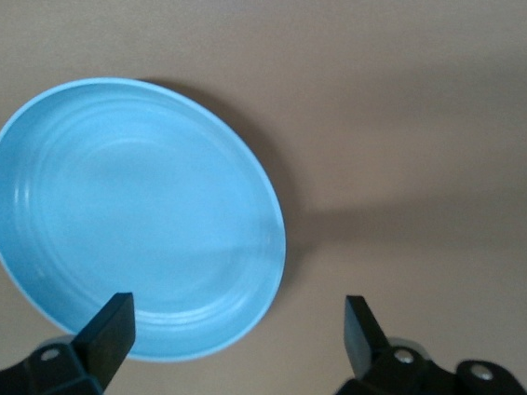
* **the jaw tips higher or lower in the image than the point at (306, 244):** Lower
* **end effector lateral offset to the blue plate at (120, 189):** Left by 9 centimeters
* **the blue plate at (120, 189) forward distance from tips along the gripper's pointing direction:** 8 centimeters
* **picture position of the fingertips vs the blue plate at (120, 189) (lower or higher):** Lower
